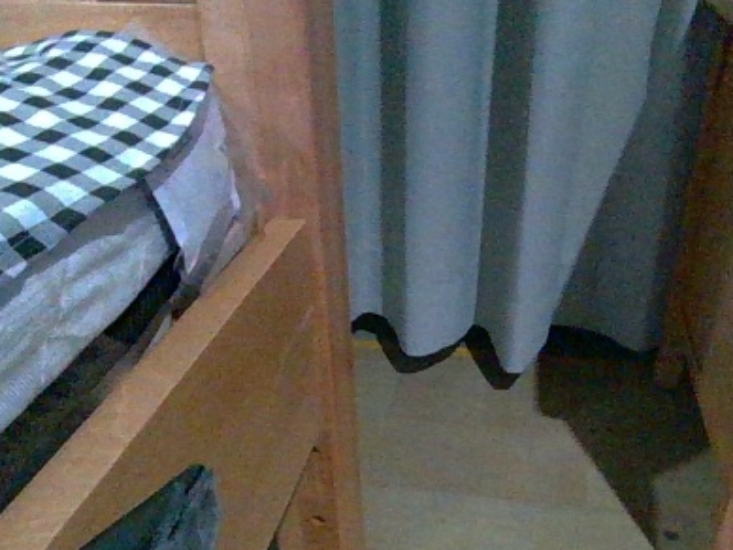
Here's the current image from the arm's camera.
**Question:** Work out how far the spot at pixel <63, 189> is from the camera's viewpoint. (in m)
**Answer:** About 0.309 m.

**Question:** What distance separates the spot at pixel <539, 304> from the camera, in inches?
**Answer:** That's 35.9 in.

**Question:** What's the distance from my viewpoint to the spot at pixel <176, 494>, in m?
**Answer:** Close to 0.093 m.

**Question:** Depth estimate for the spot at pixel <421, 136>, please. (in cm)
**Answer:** 82.8 cm, roughly.

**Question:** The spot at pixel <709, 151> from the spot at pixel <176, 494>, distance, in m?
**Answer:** I'd say 0.789 m.

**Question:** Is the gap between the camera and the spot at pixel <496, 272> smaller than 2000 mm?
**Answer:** Yes.

